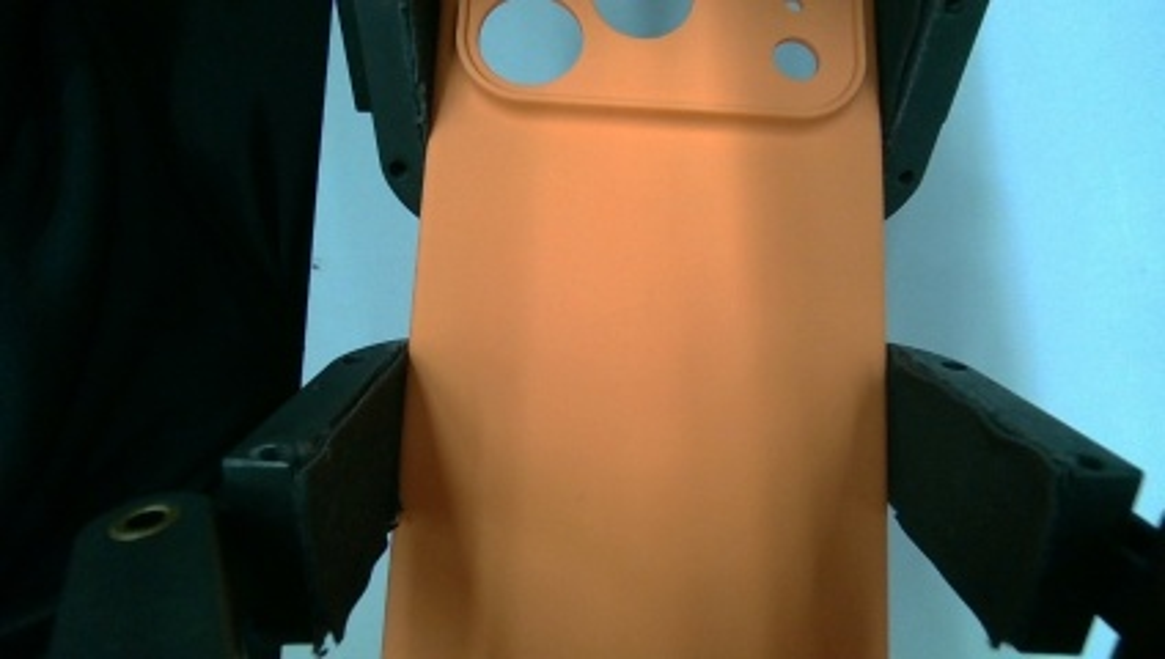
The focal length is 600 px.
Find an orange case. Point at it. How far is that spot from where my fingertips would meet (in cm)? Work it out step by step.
Where the fingertips would meet: at (629, 364), depth ≈ 11.2 cm
Orange case: at (644, 448), depth ≈ 8.1 cm
Ahead = object depth − fingertip depth = 8.1 − 11.2 = -3.1 cm
Right of the fingertips ≈ 0.0 cm
Down from the fingertips ≈ 1.0 cm
Straight-line distance = √(ahead² + right² + down²) = √((-3.1)² + 0.0² + 1.0²) = 3.3 cm
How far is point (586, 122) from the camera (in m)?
0.09
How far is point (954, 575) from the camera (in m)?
0.07
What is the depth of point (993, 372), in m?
0.18
